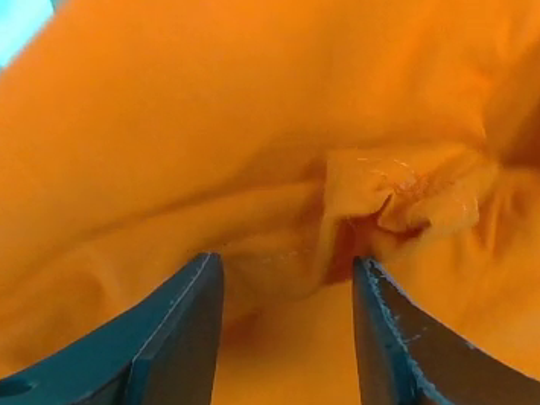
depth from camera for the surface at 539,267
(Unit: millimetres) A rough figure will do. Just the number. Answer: 171
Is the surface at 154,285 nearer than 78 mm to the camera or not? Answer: no
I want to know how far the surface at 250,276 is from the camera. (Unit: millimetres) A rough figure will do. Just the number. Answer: 175
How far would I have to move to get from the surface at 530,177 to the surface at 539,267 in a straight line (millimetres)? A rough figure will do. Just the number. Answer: 27
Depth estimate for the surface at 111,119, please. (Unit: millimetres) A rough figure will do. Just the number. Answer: 170
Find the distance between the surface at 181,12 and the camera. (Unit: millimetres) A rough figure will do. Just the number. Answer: 165
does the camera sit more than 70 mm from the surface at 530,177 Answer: yes
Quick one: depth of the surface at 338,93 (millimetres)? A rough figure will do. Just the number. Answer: 172
